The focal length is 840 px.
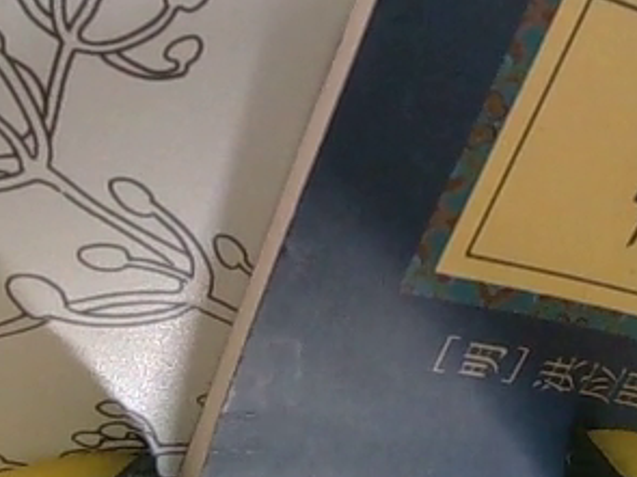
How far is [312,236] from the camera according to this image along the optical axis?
0.076 m

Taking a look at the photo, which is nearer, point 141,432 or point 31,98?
point 31,98

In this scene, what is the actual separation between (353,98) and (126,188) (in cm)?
2.2

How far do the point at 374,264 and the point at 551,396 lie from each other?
0.084 feet

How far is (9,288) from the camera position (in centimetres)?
7.8

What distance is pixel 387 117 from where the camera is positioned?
0.234ft

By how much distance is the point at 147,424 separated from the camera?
90 millimetres

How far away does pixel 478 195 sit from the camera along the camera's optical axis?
75mm

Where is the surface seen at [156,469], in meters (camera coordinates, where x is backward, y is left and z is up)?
(-0.094, 0.017, -0.025)

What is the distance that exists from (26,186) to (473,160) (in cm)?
3.9

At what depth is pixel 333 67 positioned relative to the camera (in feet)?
0.237

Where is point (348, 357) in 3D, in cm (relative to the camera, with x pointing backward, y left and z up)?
(-8.2, -0.3, -1.1)

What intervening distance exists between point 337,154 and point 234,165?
0.010 m

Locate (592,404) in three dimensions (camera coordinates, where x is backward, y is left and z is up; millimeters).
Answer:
(-89, -29, -17)

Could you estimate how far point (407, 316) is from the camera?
8.1 cm

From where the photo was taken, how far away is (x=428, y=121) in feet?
0.235

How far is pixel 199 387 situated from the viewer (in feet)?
0.292
